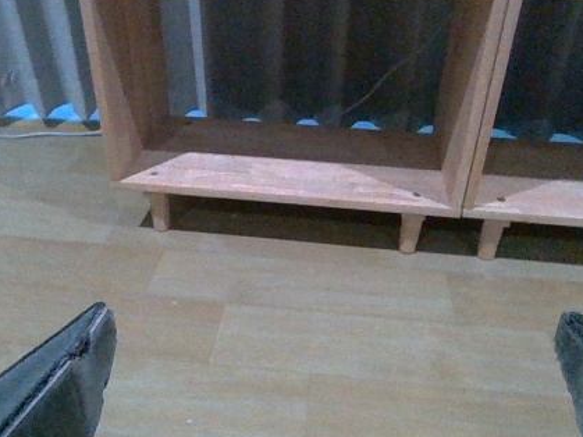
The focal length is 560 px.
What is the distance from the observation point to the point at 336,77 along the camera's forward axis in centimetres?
118.3

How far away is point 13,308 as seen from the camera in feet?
2.845

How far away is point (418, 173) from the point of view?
104.4 centimetres

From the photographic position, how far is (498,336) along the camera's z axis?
2.779ft

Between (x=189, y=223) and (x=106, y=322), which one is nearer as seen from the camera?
(x=106, y=322)

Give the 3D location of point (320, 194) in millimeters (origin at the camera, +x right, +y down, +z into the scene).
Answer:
(51, -43, 978)

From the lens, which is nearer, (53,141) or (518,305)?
(518,305)

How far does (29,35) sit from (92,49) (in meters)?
0.529

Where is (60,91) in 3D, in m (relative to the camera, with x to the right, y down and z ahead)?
(-0.582, -0.321, 1.383)

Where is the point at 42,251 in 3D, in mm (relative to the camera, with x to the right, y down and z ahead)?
(-443, 58, 980)

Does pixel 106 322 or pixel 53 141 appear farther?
pixel 53 141

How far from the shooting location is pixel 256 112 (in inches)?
49.78

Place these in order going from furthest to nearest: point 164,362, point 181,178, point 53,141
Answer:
point 53,141 > point 181,178 > point 164,362

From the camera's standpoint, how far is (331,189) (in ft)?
3.254

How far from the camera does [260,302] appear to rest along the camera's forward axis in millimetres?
899

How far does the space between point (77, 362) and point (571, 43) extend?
1.231 meters

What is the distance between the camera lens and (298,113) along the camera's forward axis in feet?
4.146

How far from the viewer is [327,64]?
3.868 ft

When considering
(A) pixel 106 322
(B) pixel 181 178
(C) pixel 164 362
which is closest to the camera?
(A) pixel 106 322

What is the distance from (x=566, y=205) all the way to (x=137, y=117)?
0.782 m

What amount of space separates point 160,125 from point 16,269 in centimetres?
40.5

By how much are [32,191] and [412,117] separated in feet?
2.708

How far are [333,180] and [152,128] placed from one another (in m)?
0.374
